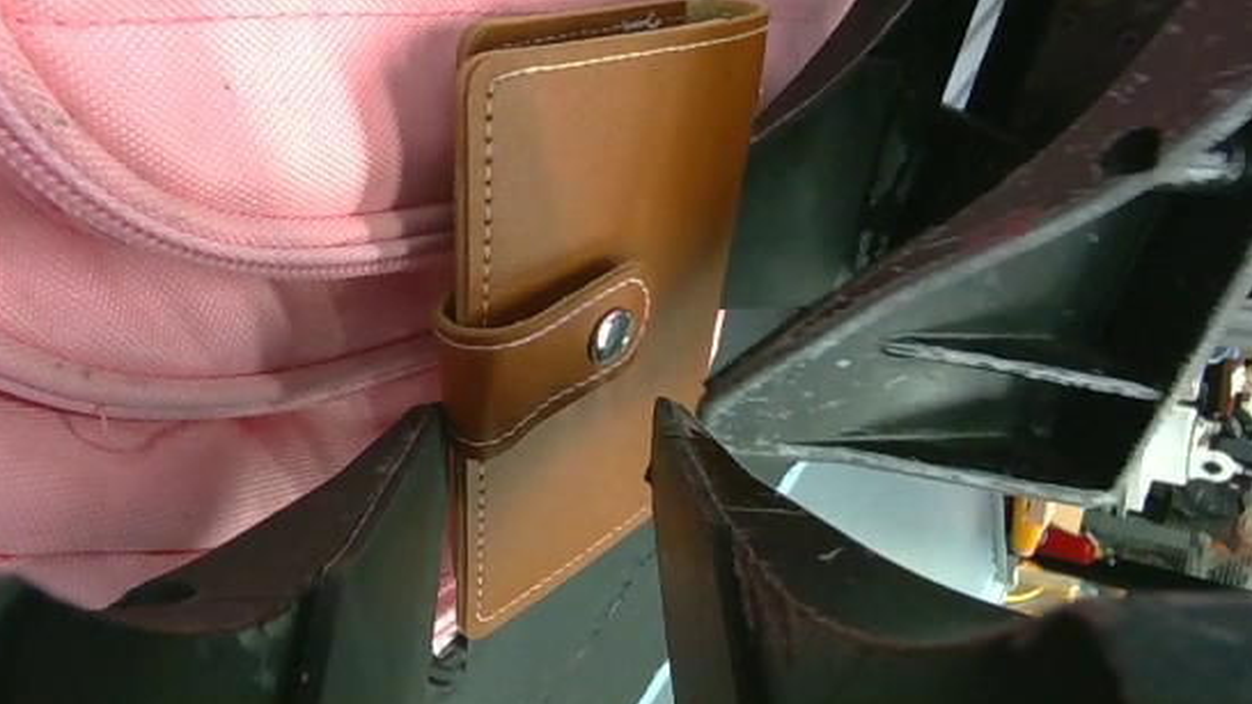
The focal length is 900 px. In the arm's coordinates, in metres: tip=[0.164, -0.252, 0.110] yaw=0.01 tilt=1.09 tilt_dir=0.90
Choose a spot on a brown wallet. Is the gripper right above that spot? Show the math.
Brown wallet: at (604, 120)
Where the gripper would land: (547, 426)
Error right in the picture ≈ -0.003 m
Error up in the picture ≈ 0.049 m
Picture right, in the arm's axes = (cos(yaw), sin(yaw)) = (cos(0.01), sin(0.01)) = (1.000, 0.010)
Picture up, in the arm's axes = (-sin(yaw), cos(yaw)) = (-0.010, 1.000)
Move = error right · picture right + error up · picture up = -0.003 · (1.000, 0.010) + 0.049 · (-0.010, 1.000) = (-0.003, 0.049) m
New position = tip + move = (0.164, -0.252) + (-0.003, 0.049) = (0.161, -0.203) m
Distance to move = √((-0.003)² + 0.049²) = 0.049 m
Lined up (within 0.02 m)? 0.049 ≥ 0.02, so no
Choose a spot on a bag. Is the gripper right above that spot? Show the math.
Bag: at (134, 12)
Where the gripper would land: (547, 426)
Error right in the picture ≈ -0.060 m
Error up in the picture ≈ 0.060 m
Picture right, in the arm's axes = (cos(yaw), sin(yaw)) = (cos(0.01), sin(0.01)) = (1.000, 0.010)
Picture up, in the arm's axes = (-sin(yaw), cos(yaw)) = (-0.010, 1.000)
Move = error right · picture right + error up · picture up = -0.060 · (1.000, 0.010) + 0.060 · (-0.010, 1.000) = (-0.061, 0.059) m
New position = tip + move = (0.164, -0.252) + (-0.061, 0.059) = (0.103, -0.193) m
Distance to move = √((-0.061)² + 0.059²) = 0.085 m
Lined up (within 0.02 m)? 0.085 ≥ 0.02, so no
